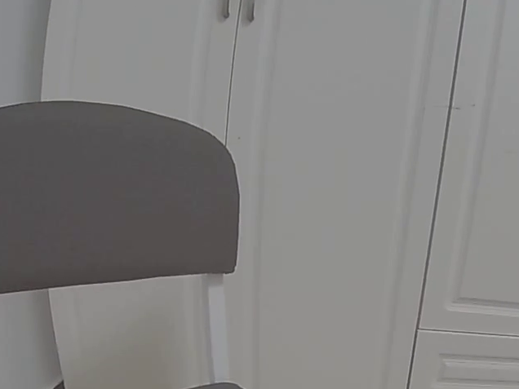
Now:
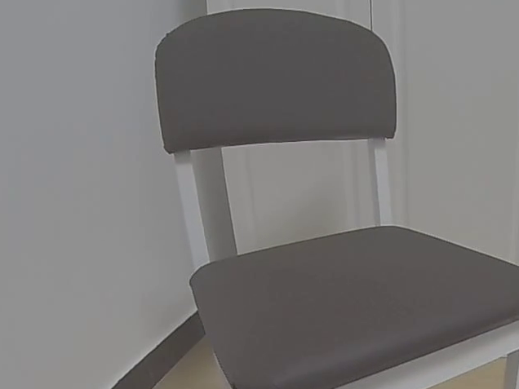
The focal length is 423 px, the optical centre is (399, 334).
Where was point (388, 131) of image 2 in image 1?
[227, 266]
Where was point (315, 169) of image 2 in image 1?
[151, 280]
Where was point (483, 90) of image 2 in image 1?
[352, 205]
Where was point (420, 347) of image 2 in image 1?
out of view
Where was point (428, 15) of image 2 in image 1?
[297, 110]
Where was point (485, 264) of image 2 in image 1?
out of view
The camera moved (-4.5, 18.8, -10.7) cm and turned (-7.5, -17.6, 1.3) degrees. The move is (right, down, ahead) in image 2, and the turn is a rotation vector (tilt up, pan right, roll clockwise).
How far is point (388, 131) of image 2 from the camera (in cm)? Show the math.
In image 1: (227, 266)
Lens distortion: too large to triangulate
Estimated depth ≈ 69.8 cm
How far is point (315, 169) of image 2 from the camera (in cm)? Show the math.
In image 1: (151, 280)
Lens distortion: too large to triangulate
Estimated depth ≈ 96.2 cm
